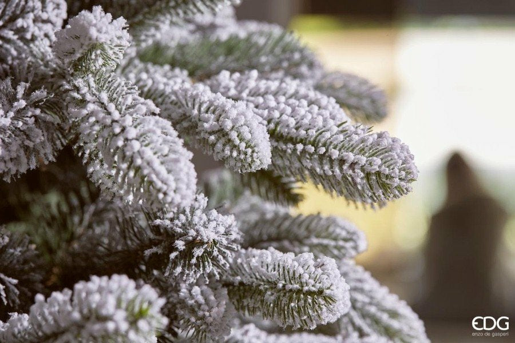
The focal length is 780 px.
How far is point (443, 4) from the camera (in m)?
3.676
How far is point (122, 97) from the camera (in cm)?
93.2
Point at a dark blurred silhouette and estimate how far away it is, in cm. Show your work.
Position in the image: (462, 249)
Endpoints: (455, 319), (462, 156)
Size in the image = sqrt((462 - 455)**2 + (319 - 156)**2) = 163 px
Actual size ~ 75.0 cm
Depth = focal length * actual size / size in the image = 780 * 75.0 / 163 = 358.9 cm
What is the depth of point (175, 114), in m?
1.004
